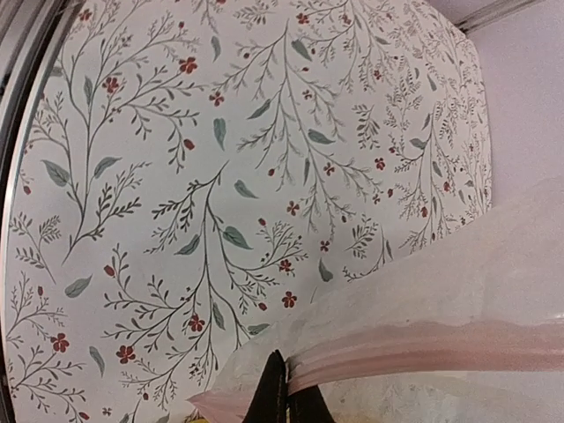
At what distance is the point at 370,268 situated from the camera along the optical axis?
34.4 cm

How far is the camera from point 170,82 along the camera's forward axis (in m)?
0.254

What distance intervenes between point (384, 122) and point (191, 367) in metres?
0.363

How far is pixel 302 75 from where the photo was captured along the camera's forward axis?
31.7cm

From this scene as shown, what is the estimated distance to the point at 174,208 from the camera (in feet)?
0.827

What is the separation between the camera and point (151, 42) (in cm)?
24.5

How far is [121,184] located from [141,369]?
6.63 inches

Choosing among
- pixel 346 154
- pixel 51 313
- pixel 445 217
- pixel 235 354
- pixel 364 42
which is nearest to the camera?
pixel 51 313

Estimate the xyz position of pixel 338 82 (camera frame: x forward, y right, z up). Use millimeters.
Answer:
(339, 68, 154)

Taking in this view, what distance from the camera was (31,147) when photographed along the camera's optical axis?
195 millimetres

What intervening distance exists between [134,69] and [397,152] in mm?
328

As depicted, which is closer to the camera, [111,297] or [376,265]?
[111,297]

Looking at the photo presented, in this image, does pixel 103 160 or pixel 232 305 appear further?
pixel 232 305

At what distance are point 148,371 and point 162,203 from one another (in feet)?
0.515

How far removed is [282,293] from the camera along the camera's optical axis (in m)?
0.293

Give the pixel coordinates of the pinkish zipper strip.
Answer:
(423, 348)

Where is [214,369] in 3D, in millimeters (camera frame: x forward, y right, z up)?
(258, -66, -155)

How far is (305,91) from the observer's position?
31.7cm
